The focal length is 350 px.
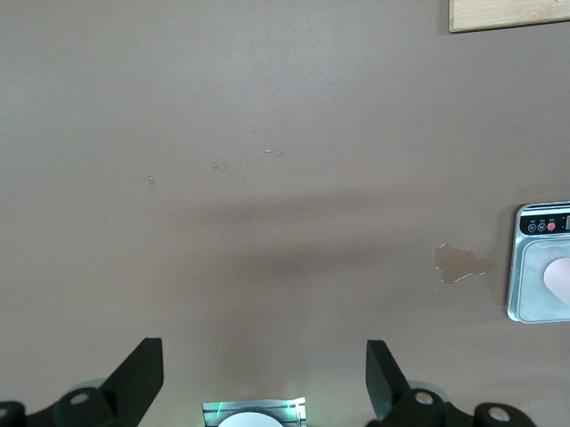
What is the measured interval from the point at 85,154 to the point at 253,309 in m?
0.359

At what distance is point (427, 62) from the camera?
48.1 centimetres

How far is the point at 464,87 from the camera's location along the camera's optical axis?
49.0cm

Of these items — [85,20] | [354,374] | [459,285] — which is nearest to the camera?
[85,20]

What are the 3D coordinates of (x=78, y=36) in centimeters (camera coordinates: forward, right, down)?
(47.4, -28.9, -25.2)

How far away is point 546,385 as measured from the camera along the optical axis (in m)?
0.626

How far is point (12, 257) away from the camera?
0.564 m

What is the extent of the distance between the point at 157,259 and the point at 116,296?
0.104 metres

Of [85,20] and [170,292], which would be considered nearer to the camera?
[85,20]

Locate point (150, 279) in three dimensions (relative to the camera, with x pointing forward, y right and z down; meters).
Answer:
(0.574, -0.230, 0.104)

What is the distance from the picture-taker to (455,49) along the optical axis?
1.562 feet

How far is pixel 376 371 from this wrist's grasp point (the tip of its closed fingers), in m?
0.055

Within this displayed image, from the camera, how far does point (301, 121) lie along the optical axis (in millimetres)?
504

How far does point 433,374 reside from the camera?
622 mm

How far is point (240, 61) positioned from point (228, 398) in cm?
57.8

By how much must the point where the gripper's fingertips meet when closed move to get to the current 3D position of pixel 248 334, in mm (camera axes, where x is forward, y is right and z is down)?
(436, -59, 141)

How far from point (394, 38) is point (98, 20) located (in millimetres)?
408

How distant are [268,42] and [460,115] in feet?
0.970

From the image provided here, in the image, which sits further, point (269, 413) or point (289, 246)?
point (269, 413)

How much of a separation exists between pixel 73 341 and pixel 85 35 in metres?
0.501

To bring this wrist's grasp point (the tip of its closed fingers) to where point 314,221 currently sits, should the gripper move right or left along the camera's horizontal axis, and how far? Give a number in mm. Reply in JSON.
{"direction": "right", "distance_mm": 53}

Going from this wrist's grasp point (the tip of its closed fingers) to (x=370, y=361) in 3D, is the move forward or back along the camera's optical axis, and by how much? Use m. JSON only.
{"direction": "back", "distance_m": 0.020}

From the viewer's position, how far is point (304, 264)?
0.565m

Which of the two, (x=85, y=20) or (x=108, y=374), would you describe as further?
(x=108, y=374)

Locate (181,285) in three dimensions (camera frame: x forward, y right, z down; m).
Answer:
(0.576, -0.178, 0.113)

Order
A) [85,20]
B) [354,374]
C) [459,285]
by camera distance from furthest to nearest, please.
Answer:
1. [354,374]
2. [459,285]
3. [85,20]

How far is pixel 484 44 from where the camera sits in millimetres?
474
